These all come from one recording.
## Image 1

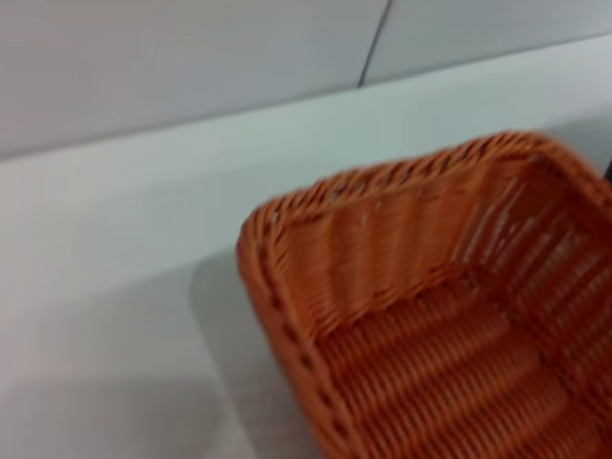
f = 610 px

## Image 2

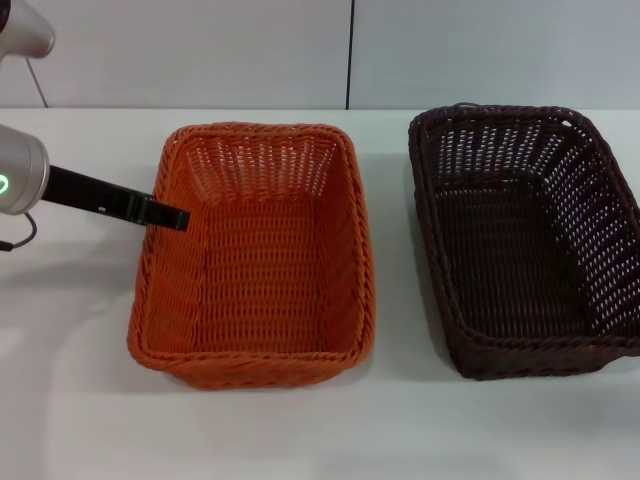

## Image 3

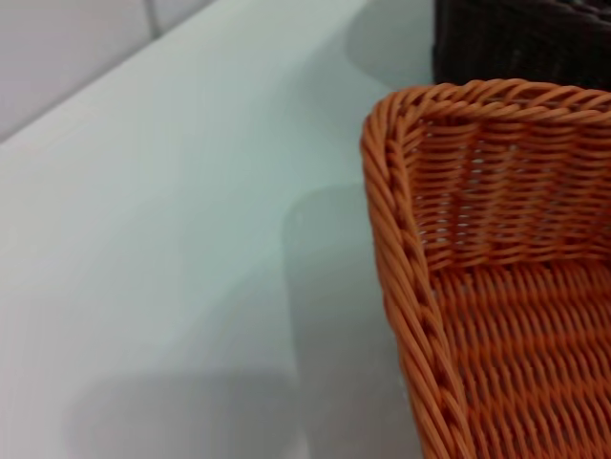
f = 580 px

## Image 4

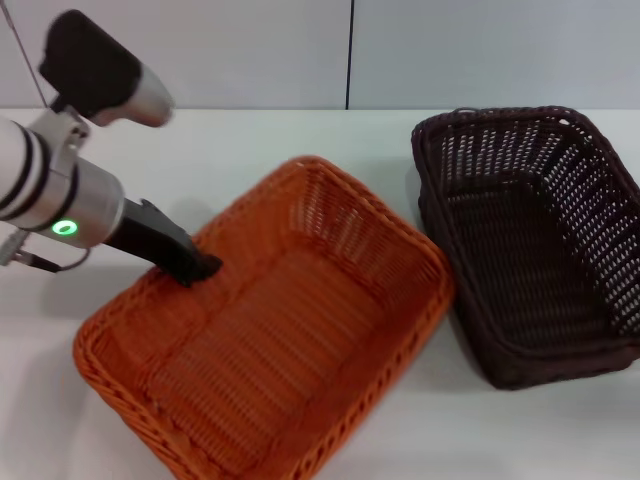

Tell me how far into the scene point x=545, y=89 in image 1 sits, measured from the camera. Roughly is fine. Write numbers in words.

Six hundred thirteen millimetres

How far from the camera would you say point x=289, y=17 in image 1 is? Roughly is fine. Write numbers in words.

Four hundred forty-nine millimetres

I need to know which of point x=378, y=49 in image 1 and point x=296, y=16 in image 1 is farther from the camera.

Point x=378, y=49 in image 1

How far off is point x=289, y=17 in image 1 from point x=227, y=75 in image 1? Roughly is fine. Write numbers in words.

Sixty-two millimetres

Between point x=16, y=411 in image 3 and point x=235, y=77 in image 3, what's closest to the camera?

Point x=16, y=411 in image 3

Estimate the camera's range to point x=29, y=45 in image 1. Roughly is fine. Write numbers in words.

Three hundred sixty-two millimetres

